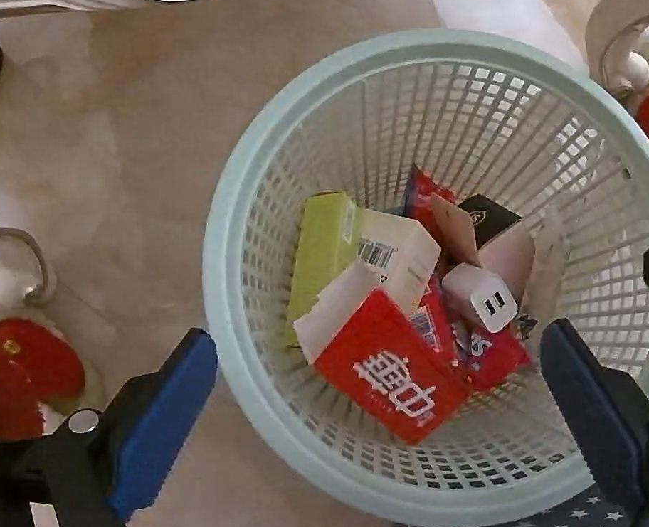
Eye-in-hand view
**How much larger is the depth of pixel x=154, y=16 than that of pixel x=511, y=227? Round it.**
roughly 0.20 m

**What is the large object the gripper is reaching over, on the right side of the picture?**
It is a round plastic basket with a pale blue-green rim and lattice sides.

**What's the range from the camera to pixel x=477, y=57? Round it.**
roughly 0.21 m

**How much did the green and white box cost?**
I can't tell the price of the green and white box from this photo.

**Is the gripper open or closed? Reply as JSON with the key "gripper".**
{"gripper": "open"}

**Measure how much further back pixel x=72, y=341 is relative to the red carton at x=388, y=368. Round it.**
roughly 0.21 m

